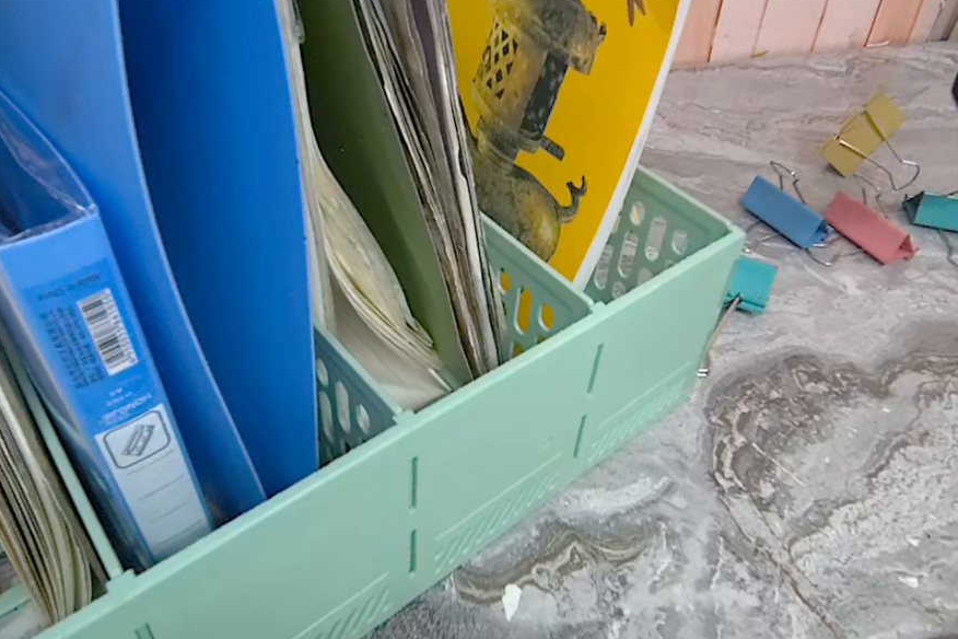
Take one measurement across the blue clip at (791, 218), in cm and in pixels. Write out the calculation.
Real size: about 5.3 cm
Opposite edges: (749, 188), (824, 241)
Apparent size = sqrt((824 - 749)^2 + (241 - 188)^2) = 92 px
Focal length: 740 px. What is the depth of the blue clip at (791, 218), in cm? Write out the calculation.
Distance = focal length * real size / apparent size = 740 * 5.3 / 92 = 42.6 cm
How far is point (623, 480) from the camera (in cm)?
30.6
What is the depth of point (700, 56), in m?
0.673
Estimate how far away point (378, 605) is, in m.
0.247
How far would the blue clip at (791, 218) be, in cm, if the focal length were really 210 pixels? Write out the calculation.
Distance = focal length * real size / apparent size = 210 * 5.3 / 92 = 12.1 cm
